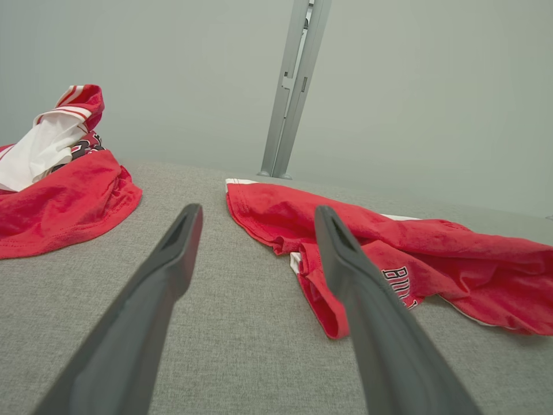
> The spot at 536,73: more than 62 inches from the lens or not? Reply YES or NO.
NO
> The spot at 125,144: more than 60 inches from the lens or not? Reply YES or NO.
NO
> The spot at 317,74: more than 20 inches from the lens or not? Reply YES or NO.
YES
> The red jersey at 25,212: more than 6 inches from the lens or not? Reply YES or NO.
YES
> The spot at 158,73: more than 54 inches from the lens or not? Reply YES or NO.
NO
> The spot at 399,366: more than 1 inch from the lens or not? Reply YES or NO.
YES
